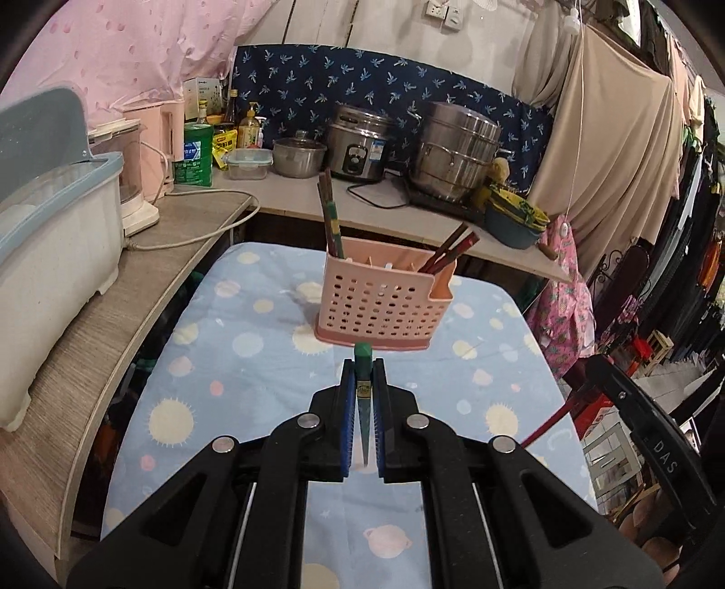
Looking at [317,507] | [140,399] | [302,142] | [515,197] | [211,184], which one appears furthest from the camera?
[515,197]

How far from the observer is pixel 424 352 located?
1.443 ft

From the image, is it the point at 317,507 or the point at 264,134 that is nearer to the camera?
the point at 317,507

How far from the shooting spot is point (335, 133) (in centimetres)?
83.4

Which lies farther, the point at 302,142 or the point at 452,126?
the point at 302,142

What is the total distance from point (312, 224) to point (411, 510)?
71.4 centimetres

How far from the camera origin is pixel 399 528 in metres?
0.223

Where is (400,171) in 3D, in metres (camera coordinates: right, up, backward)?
(0.169, 0.567, -1.199)

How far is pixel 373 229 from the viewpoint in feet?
2.282

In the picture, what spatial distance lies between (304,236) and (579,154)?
1249mm

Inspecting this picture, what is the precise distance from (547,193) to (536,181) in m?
0.081

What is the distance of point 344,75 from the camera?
0.883 m

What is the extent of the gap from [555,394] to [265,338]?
0.525m

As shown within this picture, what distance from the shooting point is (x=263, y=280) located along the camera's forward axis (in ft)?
1.610

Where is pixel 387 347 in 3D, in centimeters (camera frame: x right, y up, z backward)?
(3.6, -8.4, -42.8)

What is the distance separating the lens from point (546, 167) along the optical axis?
958mm

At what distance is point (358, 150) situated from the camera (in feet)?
2.770
